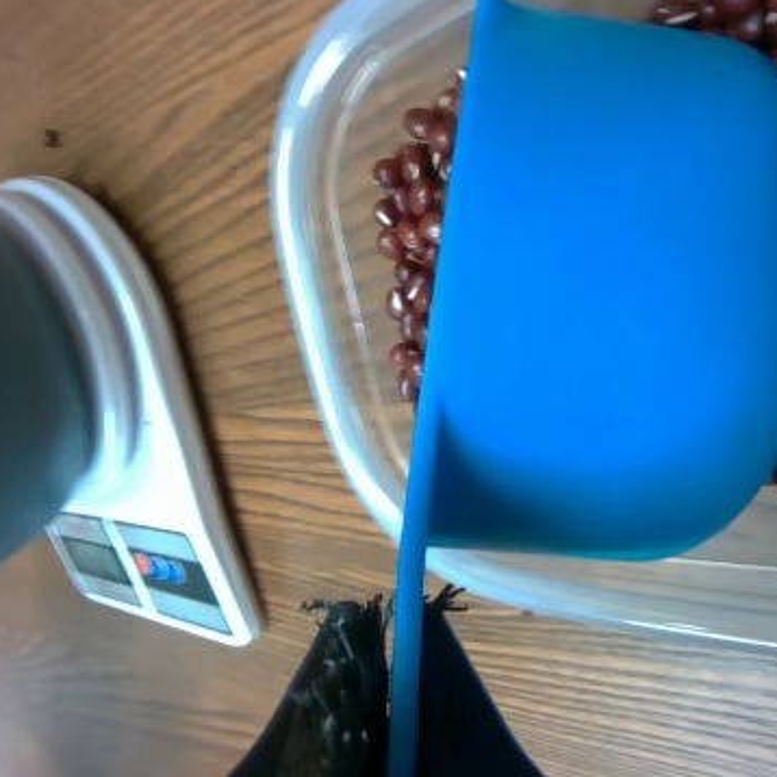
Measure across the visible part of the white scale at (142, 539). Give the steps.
Real span: about 21.6 cm
Edge pixels: (34, 179), (169, 626)
Span in the image = sqrt((169 - 34)^2 + (626 - 179)^2) = 467 px
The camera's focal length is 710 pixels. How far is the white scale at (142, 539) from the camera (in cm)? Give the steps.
Distance = focal length * real span / span in the image = 710 * 21.6 / 467 = 32.8 cm
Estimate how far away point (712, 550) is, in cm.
18.3
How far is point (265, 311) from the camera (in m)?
0.260
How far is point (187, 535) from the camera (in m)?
0.298
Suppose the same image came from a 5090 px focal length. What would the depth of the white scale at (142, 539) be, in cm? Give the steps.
Distance = focal length * real span / span in the image = 5090 * 21.6 / 467 = 235.4 cm
